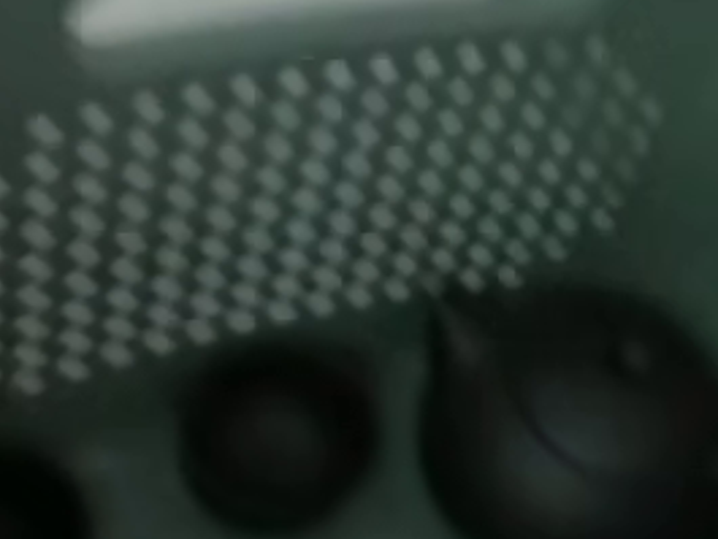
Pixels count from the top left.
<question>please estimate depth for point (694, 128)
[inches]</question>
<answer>15.4 in</answer>
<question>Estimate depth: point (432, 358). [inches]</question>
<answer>16.5 in</answer>
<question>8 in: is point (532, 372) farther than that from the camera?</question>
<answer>yep</answer>
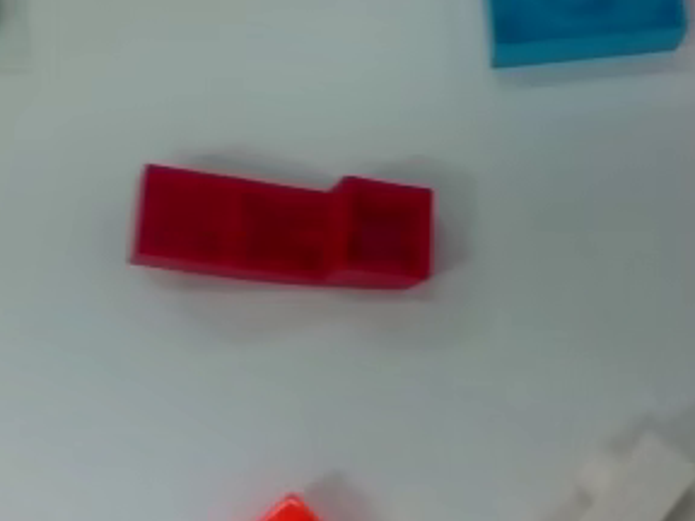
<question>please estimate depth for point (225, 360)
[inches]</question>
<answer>9.7 in</answer>
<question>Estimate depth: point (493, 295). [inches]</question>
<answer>9.8 in</answer>
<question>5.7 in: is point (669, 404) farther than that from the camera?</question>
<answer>yep</answer>
